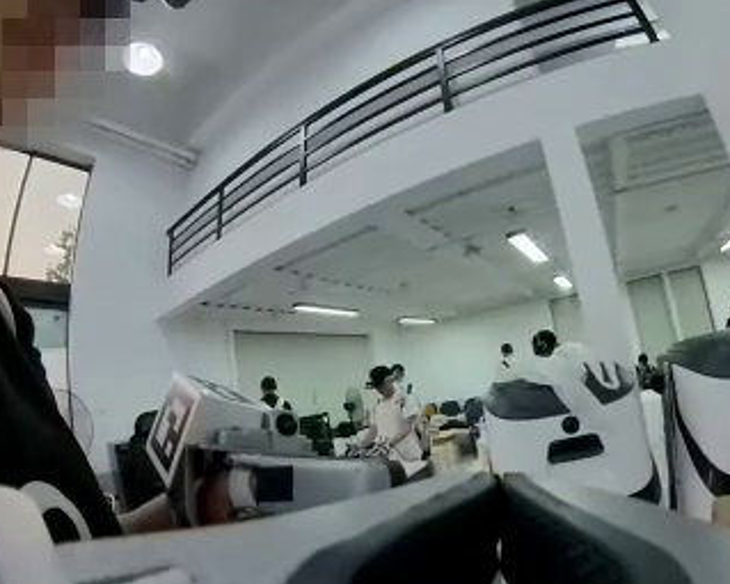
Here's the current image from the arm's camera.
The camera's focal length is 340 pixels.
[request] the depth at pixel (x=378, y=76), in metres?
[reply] 2.99
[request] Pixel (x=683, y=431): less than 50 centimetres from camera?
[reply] No
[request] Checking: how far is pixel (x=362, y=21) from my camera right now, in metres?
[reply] 3.51
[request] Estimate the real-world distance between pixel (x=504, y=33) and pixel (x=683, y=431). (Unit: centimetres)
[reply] 299
